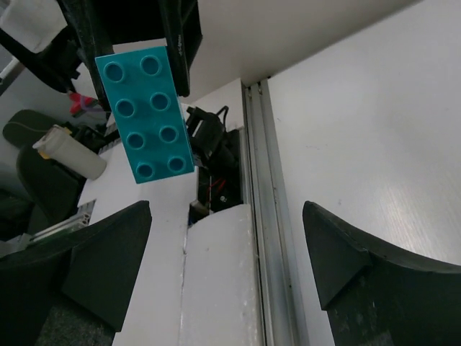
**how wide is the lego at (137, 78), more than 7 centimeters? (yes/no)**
no

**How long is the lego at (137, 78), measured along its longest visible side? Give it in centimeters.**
5.8 centimeters.

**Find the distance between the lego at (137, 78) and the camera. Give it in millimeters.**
125 millimeters.

